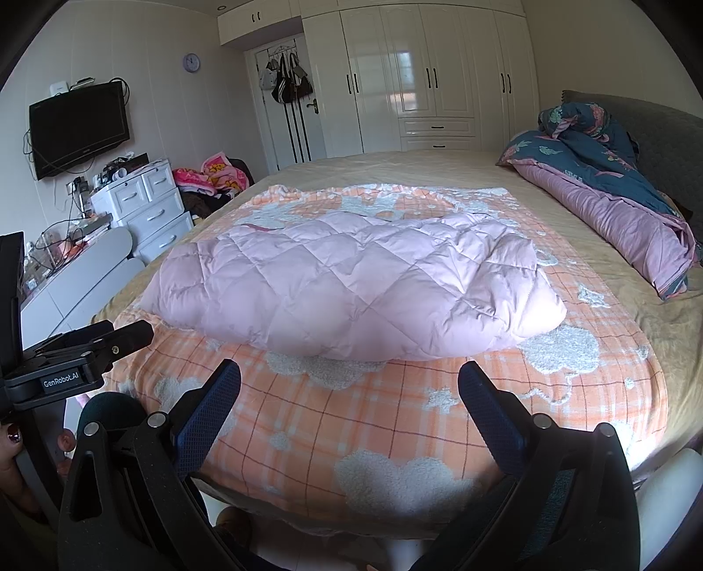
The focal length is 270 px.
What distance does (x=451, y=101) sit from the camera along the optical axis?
6.945 feet

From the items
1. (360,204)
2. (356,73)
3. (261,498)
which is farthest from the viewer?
(356,73)

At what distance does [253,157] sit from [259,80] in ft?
3.73

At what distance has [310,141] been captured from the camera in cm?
308.7

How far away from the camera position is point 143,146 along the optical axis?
1.40 m

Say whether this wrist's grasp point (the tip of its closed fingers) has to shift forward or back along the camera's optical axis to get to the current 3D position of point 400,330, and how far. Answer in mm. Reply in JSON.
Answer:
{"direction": "forward", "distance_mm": 136}

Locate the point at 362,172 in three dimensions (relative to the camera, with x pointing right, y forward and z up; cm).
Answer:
(6.3, 122.0, 55.9)

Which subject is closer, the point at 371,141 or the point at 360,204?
the point at 360,204

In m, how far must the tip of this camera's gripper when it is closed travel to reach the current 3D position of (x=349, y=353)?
0.16

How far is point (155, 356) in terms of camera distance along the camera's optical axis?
34.7 cm

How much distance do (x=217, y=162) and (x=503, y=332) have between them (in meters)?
2.69

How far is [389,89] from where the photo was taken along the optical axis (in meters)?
2.17

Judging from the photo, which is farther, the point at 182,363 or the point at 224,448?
the point at 182,363

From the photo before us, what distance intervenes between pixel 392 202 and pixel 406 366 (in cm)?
60.3

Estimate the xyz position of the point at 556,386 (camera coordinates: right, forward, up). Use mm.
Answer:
(236, 226, -112)

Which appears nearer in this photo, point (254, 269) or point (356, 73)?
point (254, 269)

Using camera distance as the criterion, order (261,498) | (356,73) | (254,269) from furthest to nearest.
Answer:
(356,73) > (254,269) > (261,498)

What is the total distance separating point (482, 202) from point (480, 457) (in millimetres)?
722

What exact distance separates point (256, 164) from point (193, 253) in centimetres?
330.1

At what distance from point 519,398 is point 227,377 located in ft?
0.92

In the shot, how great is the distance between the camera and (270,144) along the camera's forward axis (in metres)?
3.22

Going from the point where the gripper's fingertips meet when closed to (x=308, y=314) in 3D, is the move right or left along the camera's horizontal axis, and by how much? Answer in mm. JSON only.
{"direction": "left", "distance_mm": 45}

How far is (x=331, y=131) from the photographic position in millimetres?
2532

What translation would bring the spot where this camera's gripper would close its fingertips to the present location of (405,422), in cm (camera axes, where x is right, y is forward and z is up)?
(5.6, 11.8, -10.0)

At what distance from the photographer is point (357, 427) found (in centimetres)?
25.3

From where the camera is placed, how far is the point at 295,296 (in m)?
0.30

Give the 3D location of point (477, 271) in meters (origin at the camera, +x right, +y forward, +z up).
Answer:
(0.155, 0.302, 0.021)
